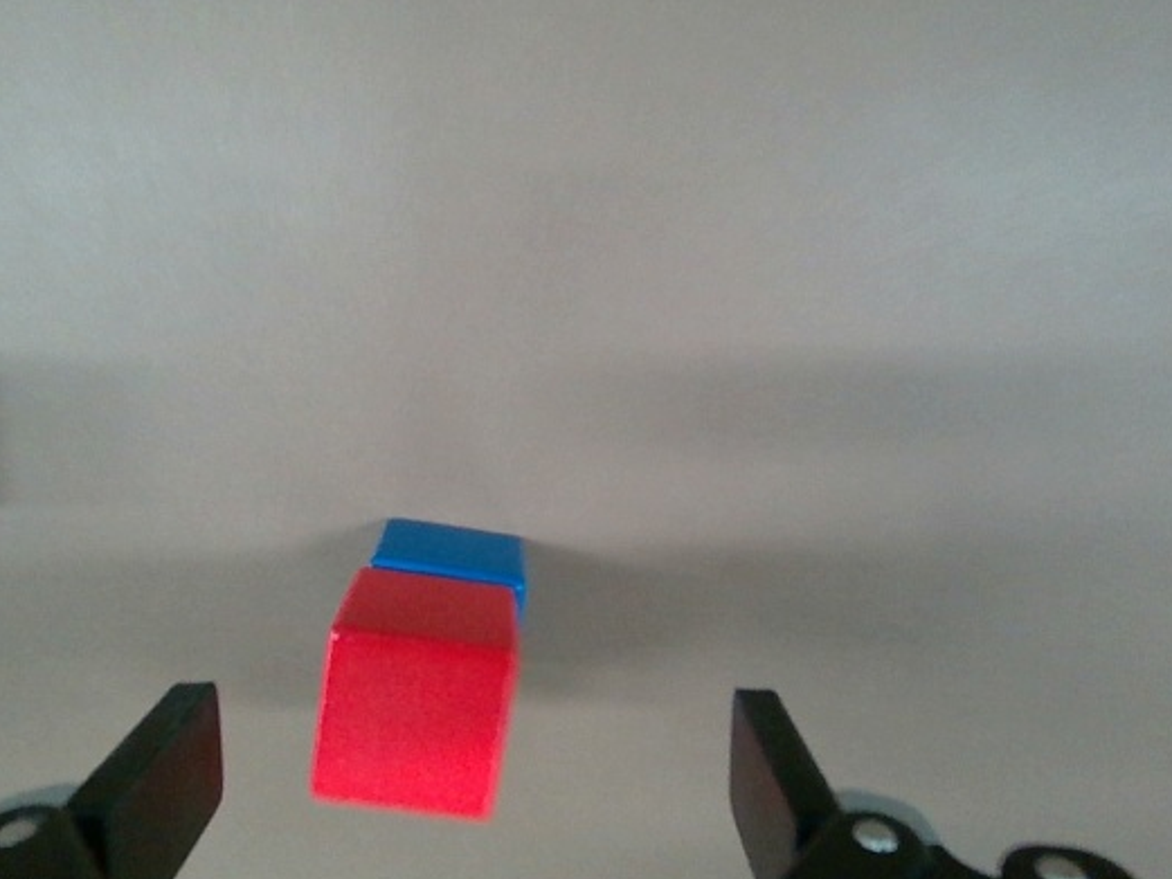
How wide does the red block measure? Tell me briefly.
Something like 2.0 inches.

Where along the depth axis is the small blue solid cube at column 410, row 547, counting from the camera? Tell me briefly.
The camera is 11.6 inches from the small blue solid cube at column 410, row 547.

